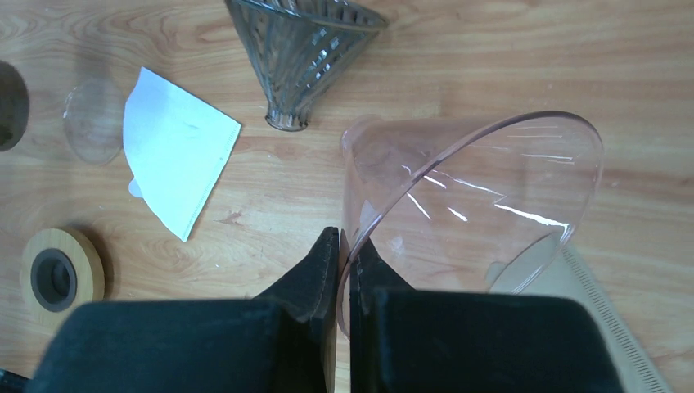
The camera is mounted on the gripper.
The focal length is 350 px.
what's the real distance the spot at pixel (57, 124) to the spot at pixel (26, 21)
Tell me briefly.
11.6cm

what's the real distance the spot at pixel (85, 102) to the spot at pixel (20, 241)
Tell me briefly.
17.6cm

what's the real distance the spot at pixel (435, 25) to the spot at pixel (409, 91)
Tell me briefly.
4.7cm

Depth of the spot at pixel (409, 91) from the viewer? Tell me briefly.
Close to 24.7cm.

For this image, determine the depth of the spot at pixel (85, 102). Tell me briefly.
The spot at pixel (85, 102) sits about 34.4cm away.

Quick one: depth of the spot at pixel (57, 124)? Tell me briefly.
It's about 35.7cm away.

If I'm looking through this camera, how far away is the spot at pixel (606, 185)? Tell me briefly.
Depth: 21.3cm.

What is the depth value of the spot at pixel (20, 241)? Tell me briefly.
About 38.1cm from the camera.

